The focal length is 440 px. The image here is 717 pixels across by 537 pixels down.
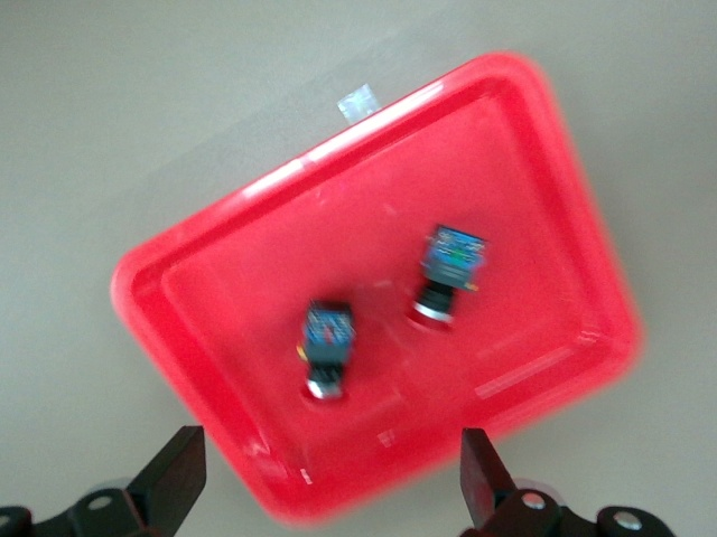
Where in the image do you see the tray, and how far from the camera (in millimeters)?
[281, 247], 328 millimeters

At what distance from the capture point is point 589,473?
395 mm

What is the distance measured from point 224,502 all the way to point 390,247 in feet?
0.898

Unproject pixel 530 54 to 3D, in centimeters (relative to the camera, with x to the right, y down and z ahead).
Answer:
(11.8, -15.3, 30.1)

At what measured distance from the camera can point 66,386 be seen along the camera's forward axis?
13.83 inches

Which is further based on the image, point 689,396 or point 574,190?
point 689,396

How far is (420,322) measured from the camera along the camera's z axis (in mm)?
334

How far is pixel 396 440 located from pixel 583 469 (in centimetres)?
17.7

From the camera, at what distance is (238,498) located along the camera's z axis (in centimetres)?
38.6

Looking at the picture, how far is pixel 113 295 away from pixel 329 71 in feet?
0.716

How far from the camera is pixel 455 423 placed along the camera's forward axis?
1.207ft

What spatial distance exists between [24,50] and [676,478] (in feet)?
2.059

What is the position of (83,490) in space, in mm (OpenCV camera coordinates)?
(-244, 191, 377)

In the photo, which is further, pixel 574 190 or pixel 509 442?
pixel 509 442

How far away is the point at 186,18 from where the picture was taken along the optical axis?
0.939 ft

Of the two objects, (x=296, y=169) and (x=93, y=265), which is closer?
(x=296, y=169)

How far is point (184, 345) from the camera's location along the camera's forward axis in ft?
1.097

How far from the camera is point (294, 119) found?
30.5 cm
